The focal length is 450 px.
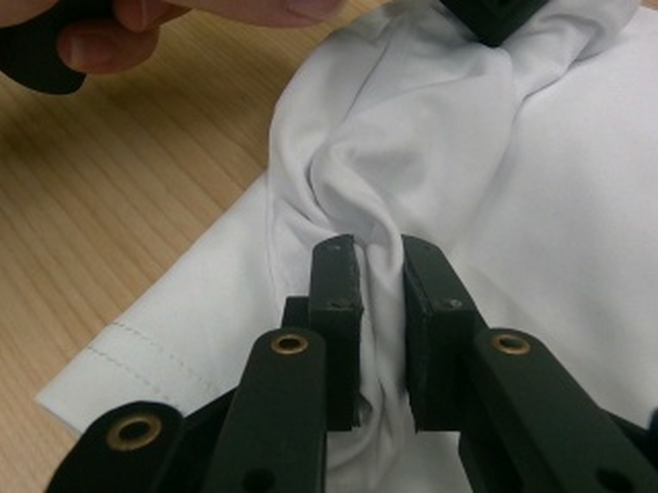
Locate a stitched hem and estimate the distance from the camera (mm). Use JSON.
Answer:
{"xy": [142, 350], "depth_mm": 97}

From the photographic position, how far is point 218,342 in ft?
0.32

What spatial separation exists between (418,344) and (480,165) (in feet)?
0.18

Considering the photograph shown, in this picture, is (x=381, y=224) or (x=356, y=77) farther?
(x=356, y=77)

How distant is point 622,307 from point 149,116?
0.499 ft

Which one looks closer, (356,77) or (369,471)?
(369,471)

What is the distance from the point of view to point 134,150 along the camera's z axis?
0.491 feet

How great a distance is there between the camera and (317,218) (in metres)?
0.10

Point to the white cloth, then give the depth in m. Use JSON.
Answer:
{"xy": [560, 206], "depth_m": 0.109}

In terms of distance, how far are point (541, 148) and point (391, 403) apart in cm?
8.0

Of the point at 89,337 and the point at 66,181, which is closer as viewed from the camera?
the point at 89,337

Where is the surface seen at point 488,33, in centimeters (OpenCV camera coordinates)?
(4.4, -5.9, 12.2)

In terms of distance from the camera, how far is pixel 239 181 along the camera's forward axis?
0.14 metres

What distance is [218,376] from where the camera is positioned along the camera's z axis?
3.73 inches

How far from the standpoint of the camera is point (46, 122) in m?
0.16

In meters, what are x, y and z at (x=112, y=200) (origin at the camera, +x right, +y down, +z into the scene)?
(-0.068, -0.014, 0.141)

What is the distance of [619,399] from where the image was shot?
9.0 centimetres

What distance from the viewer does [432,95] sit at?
11.9 centimetres

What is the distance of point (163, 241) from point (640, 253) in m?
0.12
